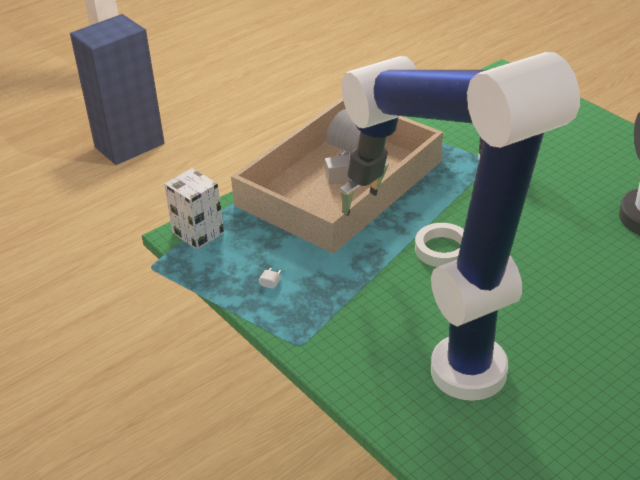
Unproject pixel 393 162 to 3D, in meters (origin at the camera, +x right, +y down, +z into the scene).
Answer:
(0.158, -0.167, 2.147)

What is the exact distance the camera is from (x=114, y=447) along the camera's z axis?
2.347m

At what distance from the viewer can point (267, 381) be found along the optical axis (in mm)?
2490

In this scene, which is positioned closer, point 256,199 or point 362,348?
point 362,348

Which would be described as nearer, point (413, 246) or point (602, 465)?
point (602, 465)

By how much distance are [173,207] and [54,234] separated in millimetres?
1160

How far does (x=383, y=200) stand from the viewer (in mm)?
2005

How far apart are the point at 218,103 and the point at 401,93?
2.065 meters

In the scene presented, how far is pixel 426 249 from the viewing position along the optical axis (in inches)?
74.39

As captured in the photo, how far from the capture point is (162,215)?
3.027 metres

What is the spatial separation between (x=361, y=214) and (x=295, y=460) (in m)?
0.671

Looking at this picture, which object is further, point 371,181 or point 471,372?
point 371,181

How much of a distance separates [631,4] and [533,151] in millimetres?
2960

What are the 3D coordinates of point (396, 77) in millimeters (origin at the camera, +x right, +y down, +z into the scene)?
(119, -254, 1555)

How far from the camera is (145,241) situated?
1991 millimetres

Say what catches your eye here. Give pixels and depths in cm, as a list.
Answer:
- block [337, 169]: 207.3 cm

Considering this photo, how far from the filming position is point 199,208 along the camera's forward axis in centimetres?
190.1

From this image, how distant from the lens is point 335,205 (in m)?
2.038
